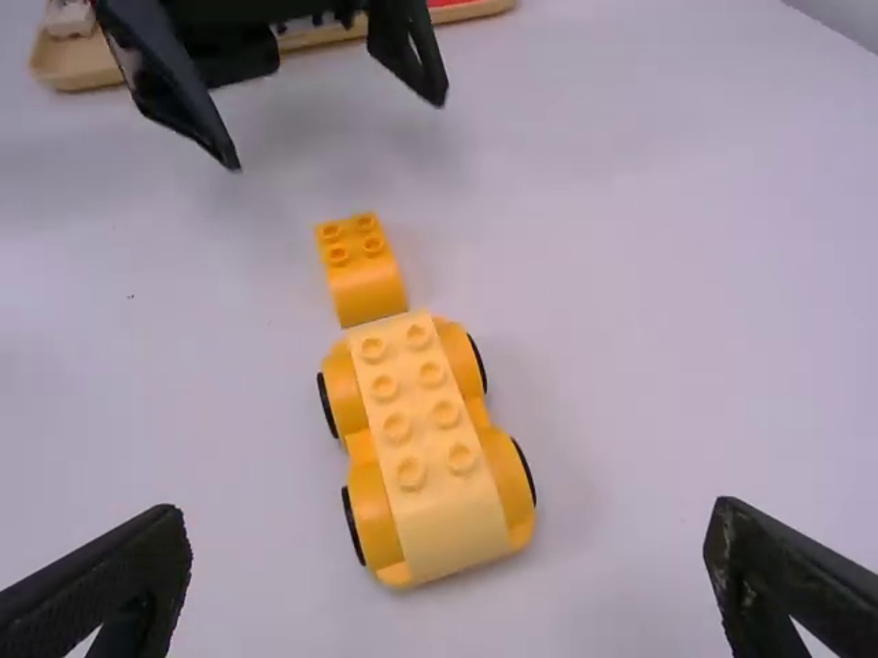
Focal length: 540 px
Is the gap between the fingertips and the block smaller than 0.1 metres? nope
